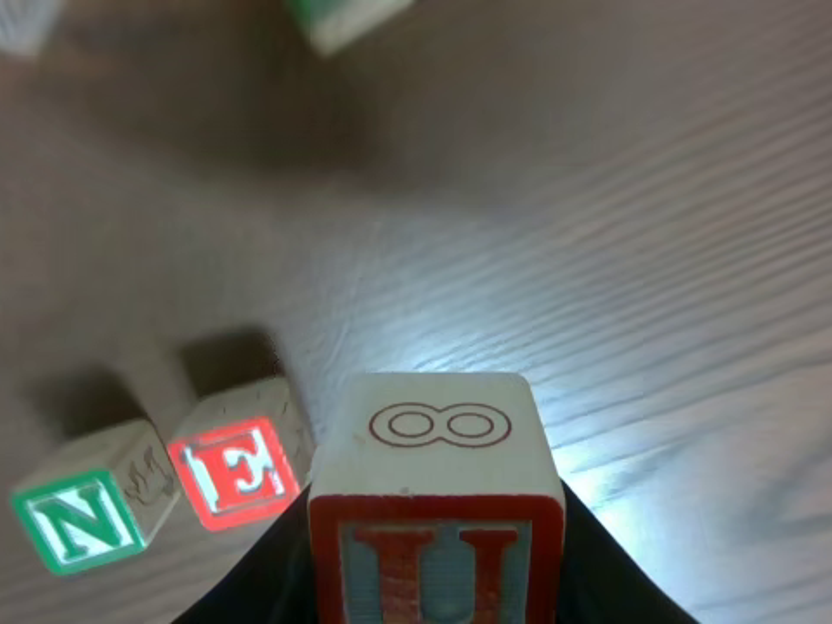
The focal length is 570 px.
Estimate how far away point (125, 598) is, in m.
0.199
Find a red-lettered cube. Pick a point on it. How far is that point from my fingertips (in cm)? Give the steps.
Where the fingertips would meet: at (419, 511), depth ≈ 9.5 cm
Red-lettered cube: at (241, 444), depth ≈ 15.3 cm
Forward = object depth − fingertip depth = 15.3 − 9.5 = 5.8 cm
Right of the fingertips ≈ -4.9 cm
Down from the fingertips ≈ 0.2 cm
Distance = √(forward² + right² + down²) = √(5.8² + (-4.9)² + 0.2²) = 7.6 cm
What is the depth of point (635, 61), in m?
0.162
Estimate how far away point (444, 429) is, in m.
0.079
